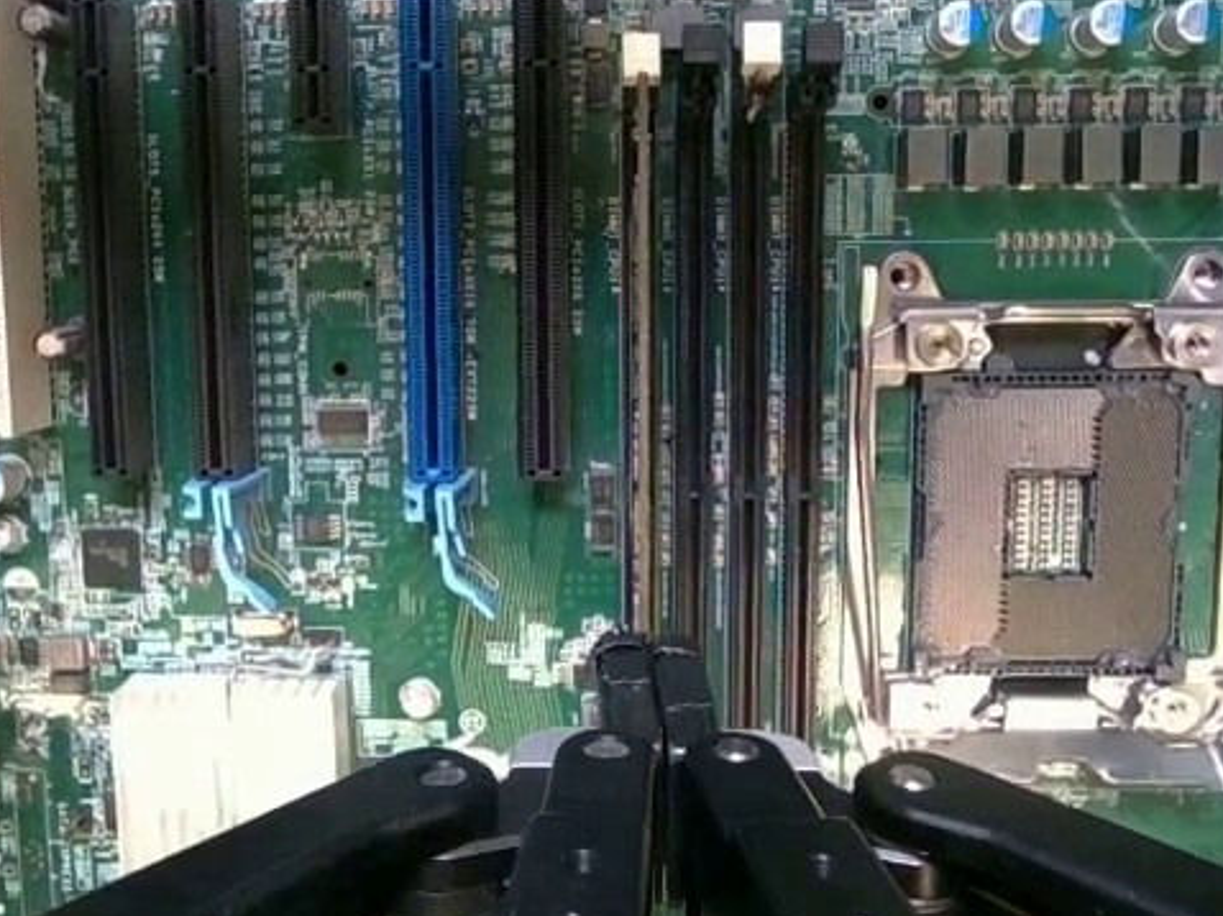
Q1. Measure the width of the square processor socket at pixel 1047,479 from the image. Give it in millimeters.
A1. 48 mm

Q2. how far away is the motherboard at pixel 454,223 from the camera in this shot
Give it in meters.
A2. 0.187 m

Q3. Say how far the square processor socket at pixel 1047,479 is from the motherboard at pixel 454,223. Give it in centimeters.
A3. 12.2 cm

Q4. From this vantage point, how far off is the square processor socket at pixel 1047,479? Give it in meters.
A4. 0.189 m

